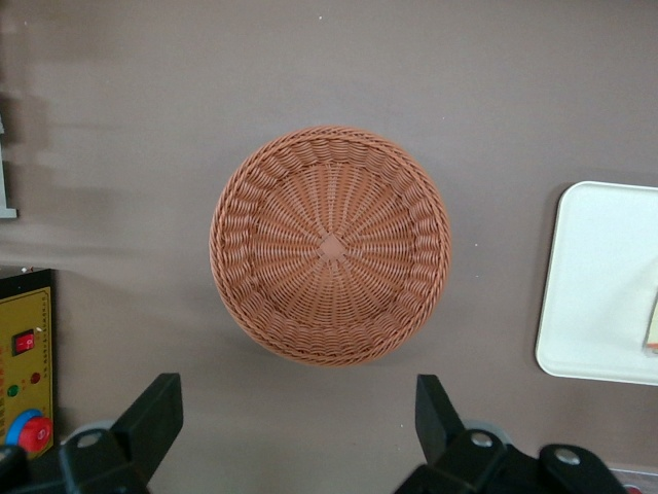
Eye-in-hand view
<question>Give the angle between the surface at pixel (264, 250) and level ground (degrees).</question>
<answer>3 degrees</answer>
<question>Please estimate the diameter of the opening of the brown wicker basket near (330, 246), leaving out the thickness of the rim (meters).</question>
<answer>0.273 meters</answer>
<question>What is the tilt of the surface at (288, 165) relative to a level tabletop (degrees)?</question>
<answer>50 degrees</answer>
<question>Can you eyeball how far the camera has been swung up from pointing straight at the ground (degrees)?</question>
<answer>6 degrees</answer>
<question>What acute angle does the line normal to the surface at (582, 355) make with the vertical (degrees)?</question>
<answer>0 degrees</answer>
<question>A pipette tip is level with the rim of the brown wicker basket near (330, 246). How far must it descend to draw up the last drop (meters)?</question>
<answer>0.045 meters</answer>
